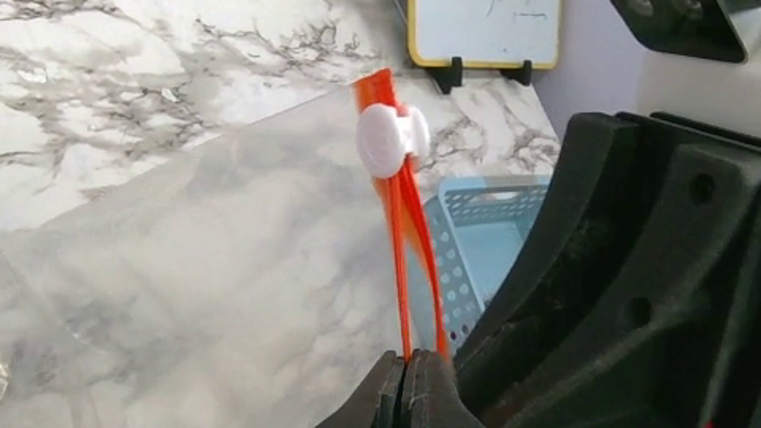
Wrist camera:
In this image, is the white slider at (389, 137) narrower than 30mm?
yes
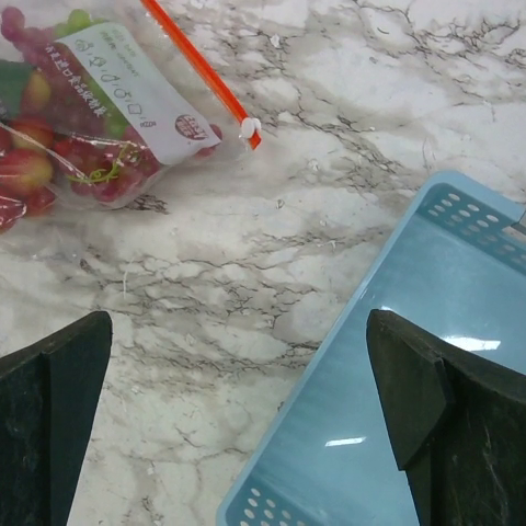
In this image, is the peach at (23, 170) narrower than 91mm?
yes
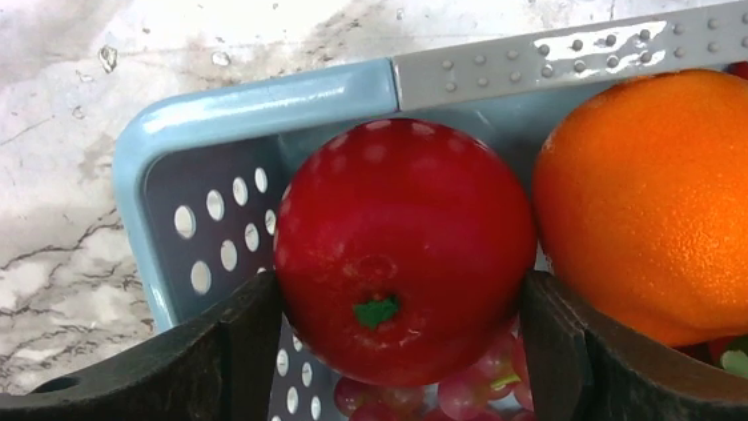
In this image, is the round glossy red tomato at (405, 240) narrower than 41mm?
no
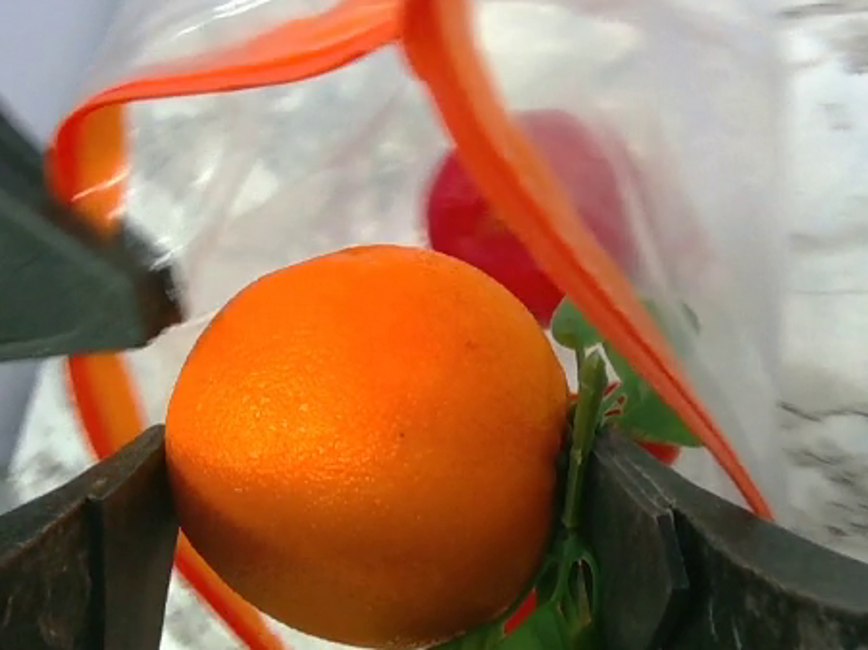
In this image, is the food at (370, 404) narrower than 100mm?
yes
